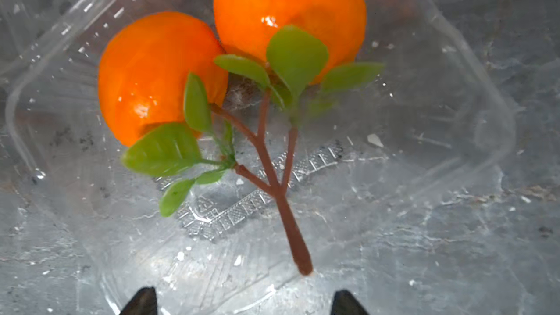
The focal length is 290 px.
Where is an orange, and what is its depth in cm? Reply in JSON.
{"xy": [167, 45], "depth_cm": 12.2}
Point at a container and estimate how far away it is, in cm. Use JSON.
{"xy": [416, 131], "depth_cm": 15.2}
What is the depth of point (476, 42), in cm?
14.3
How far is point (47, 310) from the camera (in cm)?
21.0
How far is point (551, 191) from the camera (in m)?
0.143
